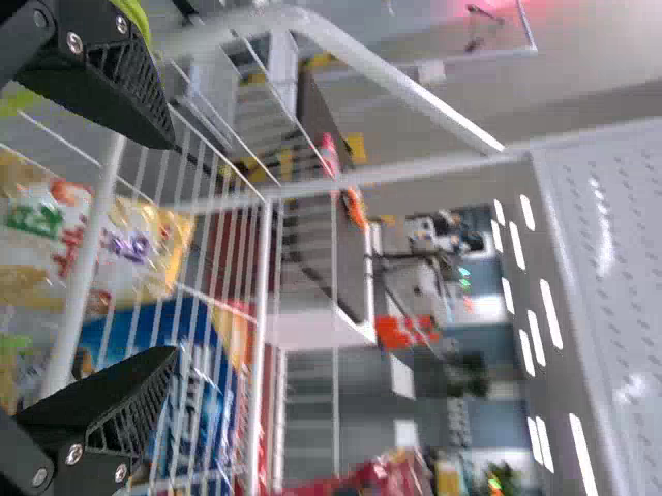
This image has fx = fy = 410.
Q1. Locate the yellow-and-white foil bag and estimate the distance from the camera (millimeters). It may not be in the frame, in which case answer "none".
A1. 131,271, 522 mm

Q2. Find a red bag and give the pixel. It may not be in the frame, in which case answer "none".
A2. 399,475

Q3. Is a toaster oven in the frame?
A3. nope

